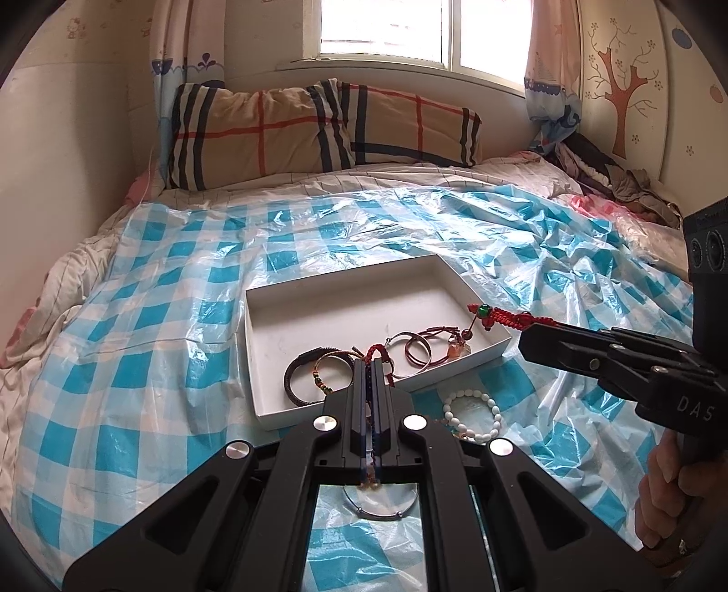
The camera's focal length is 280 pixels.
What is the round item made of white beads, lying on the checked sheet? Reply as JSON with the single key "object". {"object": "bracelet"}
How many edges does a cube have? A cube has twelve edges.
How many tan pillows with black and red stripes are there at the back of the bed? There are two striped pillows.
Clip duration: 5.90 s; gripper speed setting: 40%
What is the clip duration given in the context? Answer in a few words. 5.90 seconds
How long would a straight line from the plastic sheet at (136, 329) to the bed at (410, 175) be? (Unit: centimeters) Around 81.8 centimetres.
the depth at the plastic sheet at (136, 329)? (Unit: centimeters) It's about 31.2 centimetres away.
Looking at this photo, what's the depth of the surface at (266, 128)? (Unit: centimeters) It's roughly 74.5 centimetres from the lens.
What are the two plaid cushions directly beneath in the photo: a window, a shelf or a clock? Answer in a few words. A window
